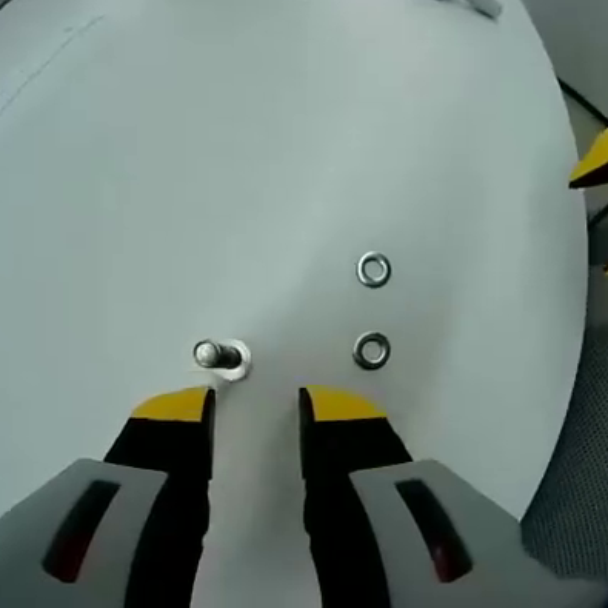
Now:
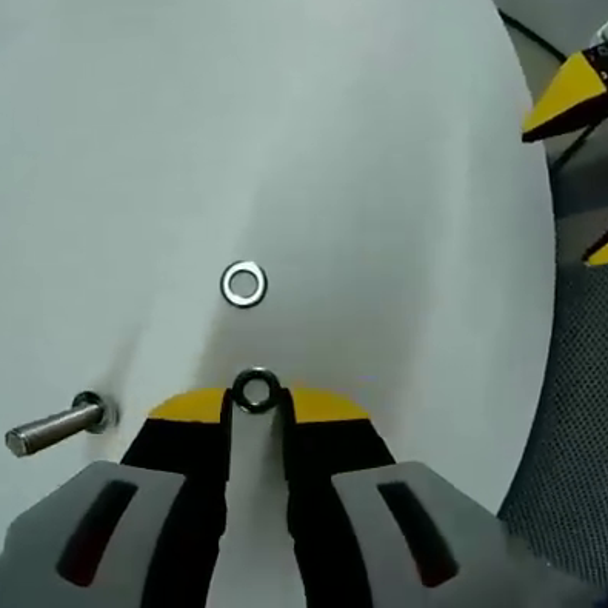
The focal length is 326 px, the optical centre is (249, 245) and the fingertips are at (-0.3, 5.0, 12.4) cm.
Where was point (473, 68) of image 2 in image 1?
[533, 129]
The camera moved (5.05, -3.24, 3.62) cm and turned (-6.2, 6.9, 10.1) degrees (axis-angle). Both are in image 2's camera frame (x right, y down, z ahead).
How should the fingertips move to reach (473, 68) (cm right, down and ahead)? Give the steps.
Match in image 1: (533, 129)
Lens distortion: too large to triangulate
Depth ~ 16.7 cm
Right of the camera ~ 16.1 cm
Down from the camera ~ -12.7 cm
From the fingertips = (right, down, depth) - fingertips = (16.1, -12.7, 16.7) - (-0.3, 5.0, 12.4) = (16.4, -17.7, 4.3) cm
Between the fingers? no
